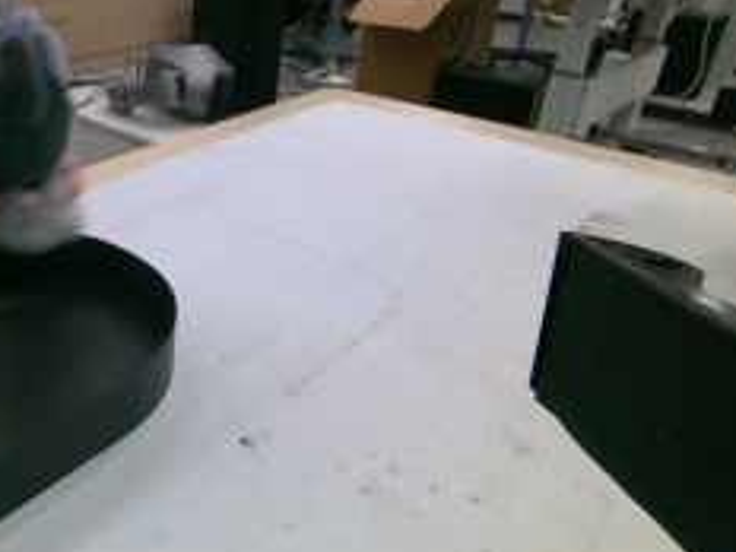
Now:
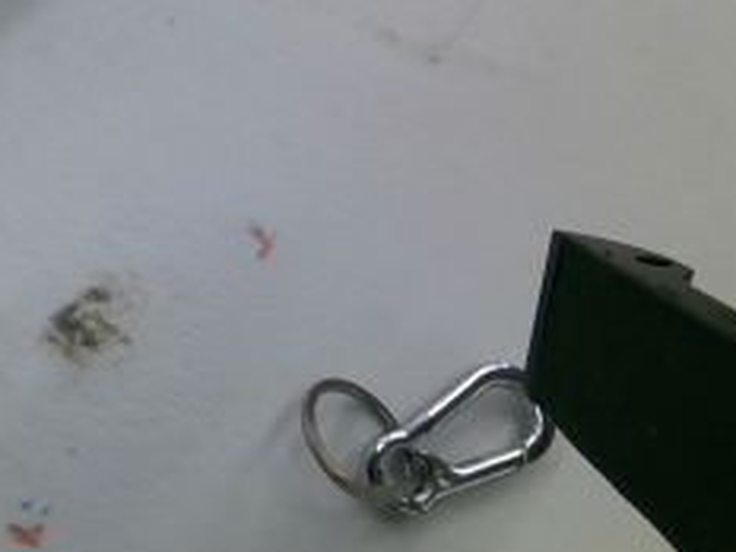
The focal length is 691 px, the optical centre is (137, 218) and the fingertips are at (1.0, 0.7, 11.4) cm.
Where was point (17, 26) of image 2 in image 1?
[133, 510]
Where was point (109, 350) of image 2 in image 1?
out of view
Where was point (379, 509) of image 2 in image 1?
out of view
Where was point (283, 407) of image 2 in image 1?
out of view
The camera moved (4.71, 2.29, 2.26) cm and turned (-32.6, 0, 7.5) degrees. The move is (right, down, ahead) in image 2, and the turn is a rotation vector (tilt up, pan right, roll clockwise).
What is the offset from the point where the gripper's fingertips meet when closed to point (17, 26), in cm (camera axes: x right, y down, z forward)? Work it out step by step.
In image 1: (133, 510)
Lens distortion: small
Corrected for the turn = (133, 510) rotated by (32.6, 0, -7.5) degrees = (144, 99)
Shift in x = 144 - 17 = 127 px
Pixels from centre = 144 - 137 = 7 px
Depth = (focal length * move right - pixels from centre * move ahead) / shift = (691 * 4.71 - 7 * 2.26) / 127 = (3254.61 - 15.82) / 127 = 3238.79 / 127 = 25.5 cm
Right of the camera = (x - centre x) * depth / focal length = (17 - 137) * 25.5 / 691 = -4.4 cm
Down from the camera = (y - centre y) * depth / focal length = (26 - 218) * 25.5 / 691 = -7.1 cm
Offset = (right, down, depth) - fingertips = (-4.4, -7.1, 25.5) - (1.0, 0.7, 11.4) = (-5.4, -7.8, 14.1) cm
Would the fingertips close on that exact spot? no
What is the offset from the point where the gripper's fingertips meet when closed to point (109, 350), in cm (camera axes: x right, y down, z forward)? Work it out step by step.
In image 1: out of view, so can't triangulate
Depth ~ 18.6 cm
Right of the camera = (x - centre x) * depth / focal length = (109 - 137) * 18.6 / 691 = -0.8 cm
Down from the camera = (y - centre y) * depth / focal length = (350 - 218) * 18.6 / 691 = 3.6 cm
Offset = (right, down, depth) - fingertips = (-0.8, 3.6, 18.6) - (1.0, 0.7, 11.4) = (-1.8, 2.9, 7.2) cm
Would the fingertips close on that exact spot? no
